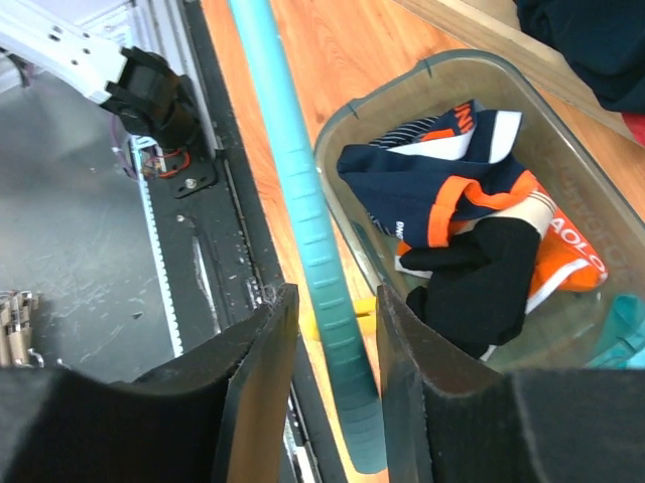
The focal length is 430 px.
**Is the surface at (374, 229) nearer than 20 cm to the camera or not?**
no

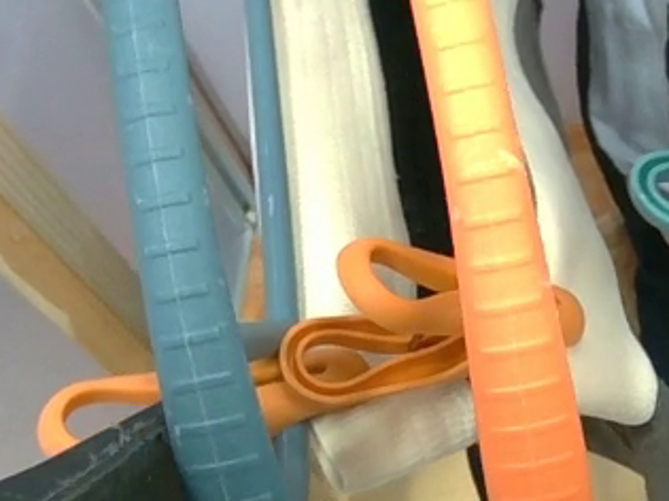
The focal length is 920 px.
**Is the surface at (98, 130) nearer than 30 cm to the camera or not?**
no

